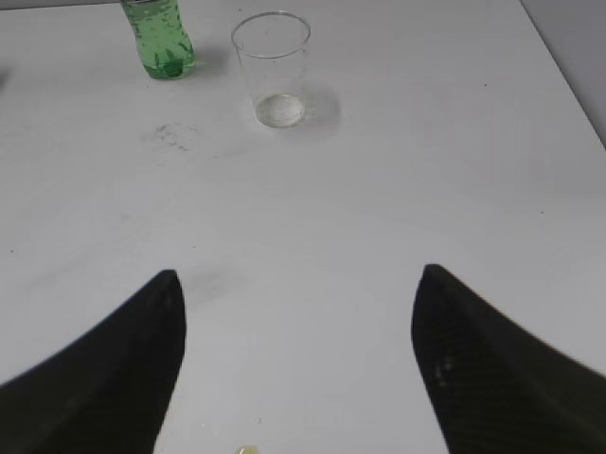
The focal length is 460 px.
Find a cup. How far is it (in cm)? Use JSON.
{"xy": [270, 40], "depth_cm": 46.3}
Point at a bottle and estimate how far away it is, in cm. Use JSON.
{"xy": [165, 49], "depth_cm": 50.9}
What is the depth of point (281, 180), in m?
0.438
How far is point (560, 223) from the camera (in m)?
0.398
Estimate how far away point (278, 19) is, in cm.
45.0
